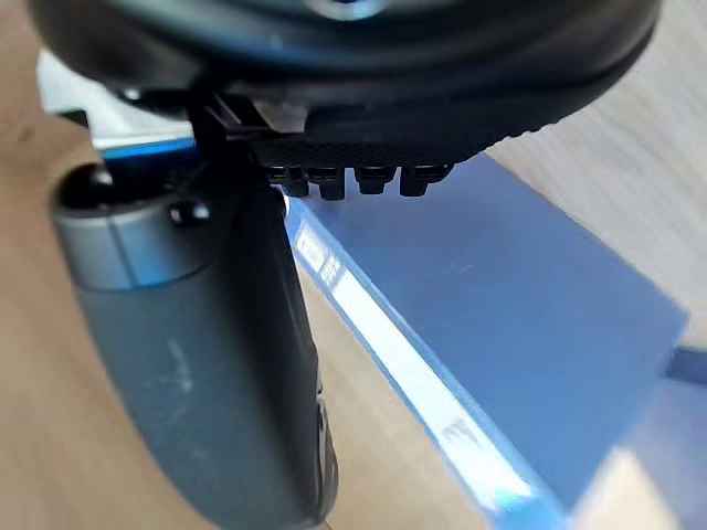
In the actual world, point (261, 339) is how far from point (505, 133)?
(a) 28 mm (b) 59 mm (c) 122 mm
b
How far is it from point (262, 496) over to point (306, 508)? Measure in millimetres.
13 mm.
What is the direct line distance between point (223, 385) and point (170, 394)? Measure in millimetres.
9 mm.
